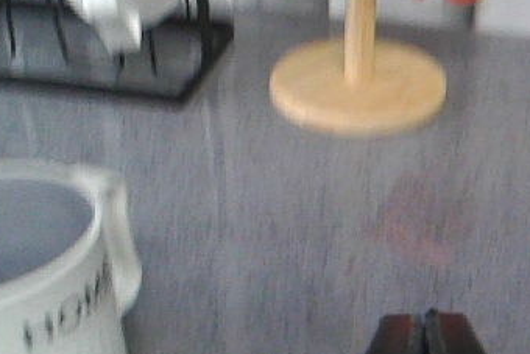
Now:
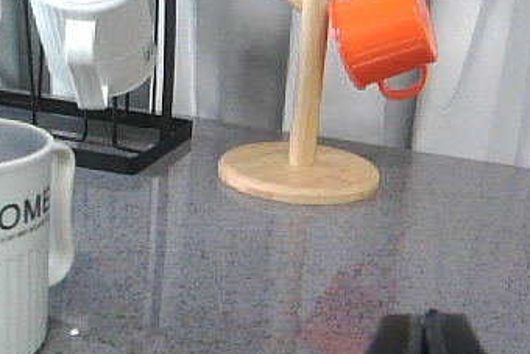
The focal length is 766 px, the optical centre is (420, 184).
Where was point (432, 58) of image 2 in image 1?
out of view
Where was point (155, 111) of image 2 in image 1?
[190, 14]
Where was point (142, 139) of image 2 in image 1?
[181, 49]
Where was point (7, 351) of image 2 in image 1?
out of view
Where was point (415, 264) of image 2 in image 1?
[495, 216]
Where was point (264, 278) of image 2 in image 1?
[338, 258]
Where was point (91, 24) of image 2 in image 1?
out of view
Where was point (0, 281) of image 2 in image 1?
out of view
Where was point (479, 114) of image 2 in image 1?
out of view
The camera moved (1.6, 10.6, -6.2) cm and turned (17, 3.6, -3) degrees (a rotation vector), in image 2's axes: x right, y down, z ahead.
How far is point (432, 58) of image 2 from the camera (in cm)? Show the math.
In image 1: out of view, so can't triangulate
Depth ≈ 60.3 cm
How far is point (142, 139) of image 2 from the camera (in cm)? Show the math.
In image 1: (181, 49)
Lens distortion: small
Without the rotation = (181, 49) rotated by (-17, -3.6, 3) degrees = (131, 264)
Disparity in y = 264 − 139 = 125 px
Pixels from centre = 264 − 184 = 80 px
Depth = (focal length × move down − pixels from centre × move ahead) / disparity = (766 × 10.6 − 80 × (-6.2)) / 125 = (8119.6 − (-496)) / 125 = 8615.6 / 125 = 68.9 cm
